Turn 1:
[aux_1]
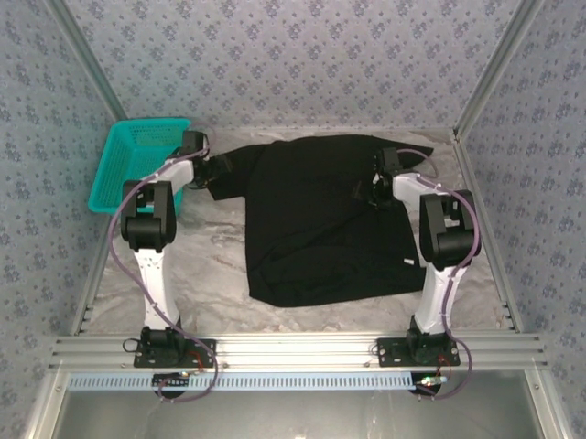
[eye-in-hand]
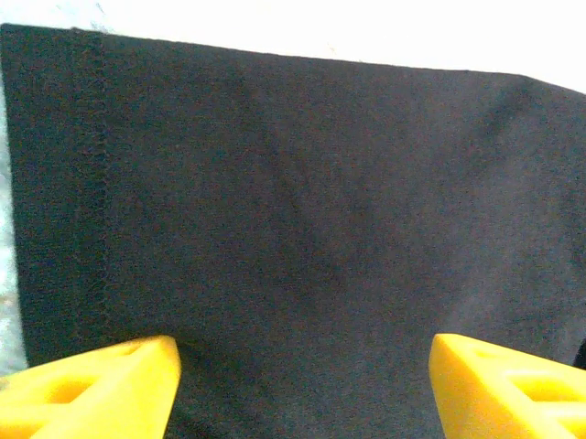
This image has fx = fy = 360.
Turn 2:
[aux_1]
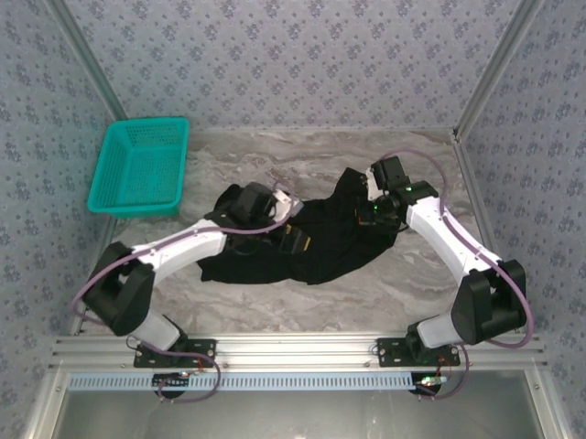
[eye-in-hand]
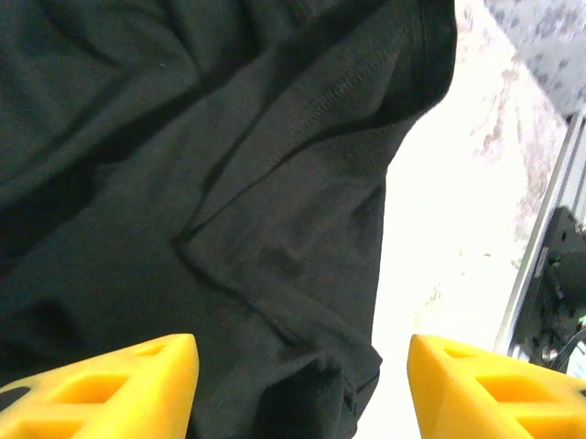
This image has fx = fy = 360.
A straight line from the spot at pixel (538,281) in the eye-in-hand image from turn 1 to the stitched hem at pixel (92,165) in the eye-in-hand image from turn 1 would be 175 millimeters long.
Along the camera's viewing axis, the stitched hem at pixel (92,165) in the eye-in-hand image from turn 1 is 90 millimeters out.
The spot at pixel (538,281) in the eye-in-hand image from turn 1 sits 155 millimeters from the camera.
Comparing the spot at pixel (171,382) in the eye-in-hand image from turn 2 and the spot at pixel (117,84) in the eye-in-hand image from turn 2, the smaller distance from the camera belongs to the spot at pixel (171,382) in the eye-in-hand image from turn 2.
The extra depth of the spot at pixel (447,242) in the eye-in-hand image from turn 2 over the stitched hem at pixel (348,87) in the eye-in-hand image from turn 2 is 144 millimeters.
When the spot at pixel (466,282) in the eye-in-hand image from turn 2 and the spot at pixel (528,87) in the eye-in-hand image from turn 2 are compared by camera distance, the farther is the spot at pixel (528,87) in the eye-in-hand image from turn 2.
